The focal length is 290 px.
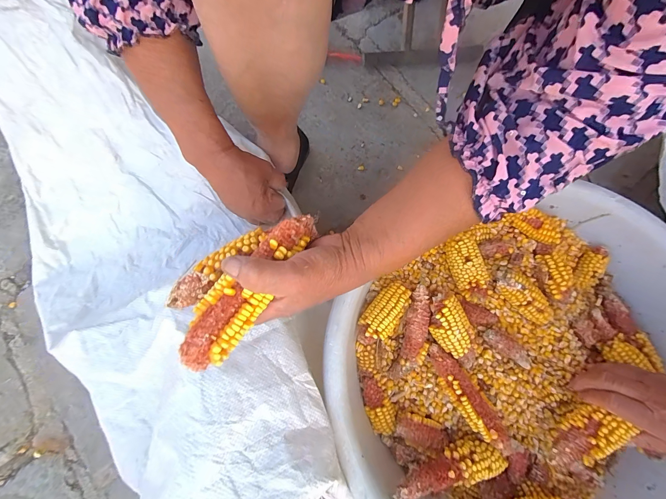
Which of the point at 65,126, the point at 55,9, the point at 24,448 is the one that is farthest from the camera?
the point at 24,448

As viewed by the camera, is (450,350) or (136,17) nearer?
(136,17)

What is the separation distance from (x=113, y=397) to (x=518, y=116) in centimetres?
46.6

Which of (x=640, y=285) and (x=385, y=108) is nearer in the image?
(x=640, y=285)

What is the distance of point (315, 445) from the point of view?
28.1 centimetres

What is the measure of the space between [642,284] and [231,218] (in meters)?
0.601

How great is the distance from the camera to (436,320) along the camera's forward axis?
374 millimetres

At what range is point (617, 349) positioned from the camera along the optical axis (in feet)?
1.189

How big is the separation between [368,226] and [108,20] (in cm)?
29.9

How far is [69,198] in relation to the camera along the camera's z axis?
0.430 metres

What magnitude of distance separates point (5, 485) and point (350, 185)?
70.8 centimetres

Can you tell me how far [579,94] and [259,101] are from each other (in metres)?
0.280

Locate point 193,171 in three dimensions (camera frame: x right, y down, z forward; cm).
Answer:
(-20.1, -11.3, 42.2)

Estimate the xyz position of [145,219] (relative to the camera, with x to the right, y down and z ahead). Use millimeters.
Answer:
(-290, -47, 451)

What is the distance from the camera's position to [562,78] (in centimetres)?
18.7

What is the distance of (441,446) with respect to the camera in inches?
14.97

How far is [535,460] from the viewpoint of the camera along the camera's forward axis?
1.249ft

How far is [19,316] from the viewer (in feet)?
1.588

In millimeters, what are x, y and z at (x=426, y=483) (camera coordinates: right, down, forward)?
(102, 257, 320)

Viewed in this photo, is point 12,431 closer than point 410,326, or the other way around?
point 410,326

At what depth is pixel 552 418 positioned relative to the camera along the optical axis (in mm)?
378

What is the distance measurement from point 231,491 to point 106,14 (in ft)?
1.415

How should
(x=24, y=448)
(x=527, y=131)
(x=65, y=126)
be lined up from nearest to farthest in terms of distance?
(x=527, y=131) → (x=65, y=126) → (x=24, y=448)
